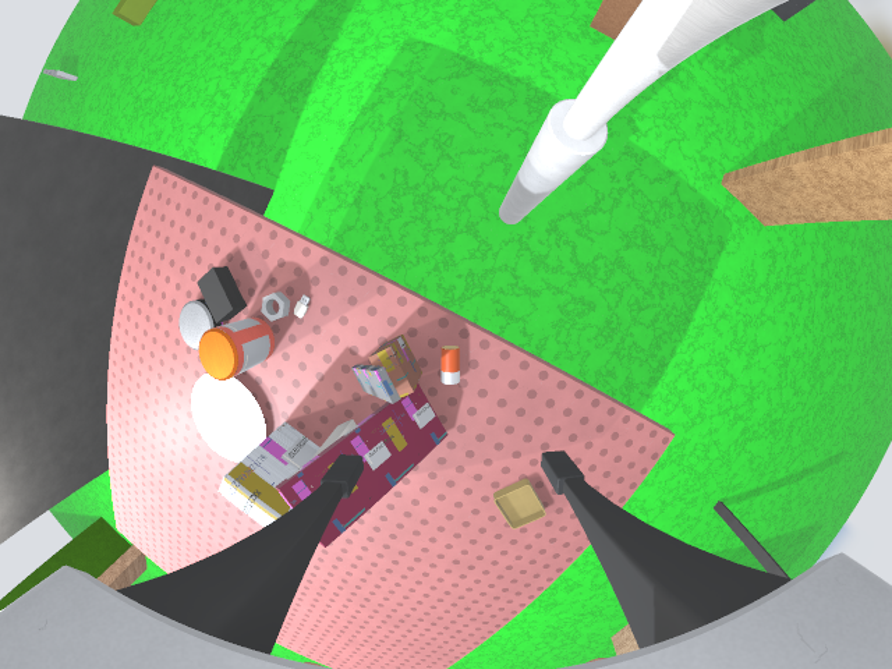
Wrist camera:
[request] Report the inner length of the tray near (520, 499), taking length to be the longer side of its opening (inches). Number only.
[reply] 3
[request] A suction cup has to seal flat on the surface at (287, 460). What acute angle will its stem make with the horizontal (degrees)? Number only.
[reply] 0
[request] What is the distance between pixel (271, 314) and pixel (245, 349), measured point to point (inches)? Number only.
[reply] 3
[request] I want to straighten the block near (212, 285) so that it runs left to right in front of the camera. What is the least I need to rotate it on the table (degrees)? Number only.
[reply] 60
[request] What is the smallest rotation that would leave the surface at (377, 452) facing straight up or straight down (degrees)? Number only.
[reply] 51
